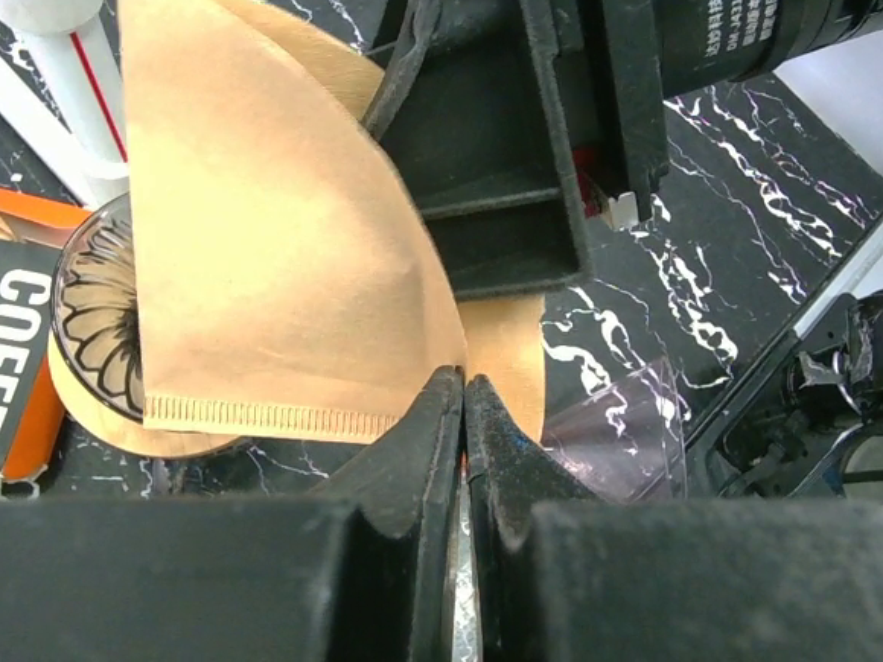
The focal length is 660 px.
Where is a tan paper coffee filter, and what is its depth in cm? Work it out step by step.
Position in the image: (302, 326)
Opposite edges: (322, 32), (347, 440)
Size in the image = sqrt((347 - 322)^2 + (440 - 32)^2) = 409 px
Real size: about 9.5 cm
Distance = focal length * real size / size in the image = 660 * 9.5 / 409 = 15.3 cm
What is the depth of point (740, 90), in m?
0.634
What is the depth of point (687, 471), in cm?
48.6
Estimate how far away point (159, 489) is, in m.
0.401
